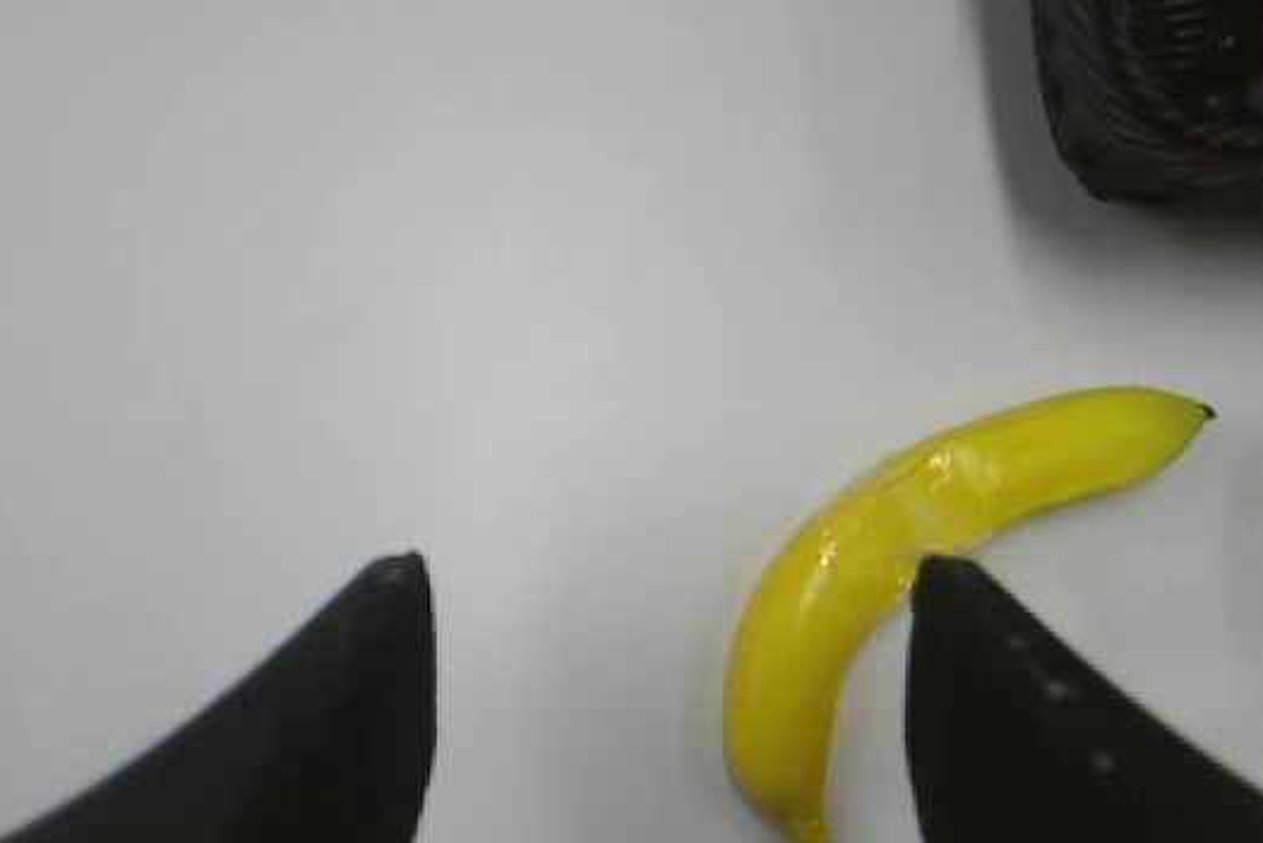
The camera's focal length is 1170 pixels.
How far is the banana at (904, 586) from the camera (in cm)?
36.6
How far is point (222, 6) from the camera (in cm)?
42.9
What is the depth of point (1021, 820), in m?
0.088
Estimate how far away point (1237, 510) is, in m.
0.393
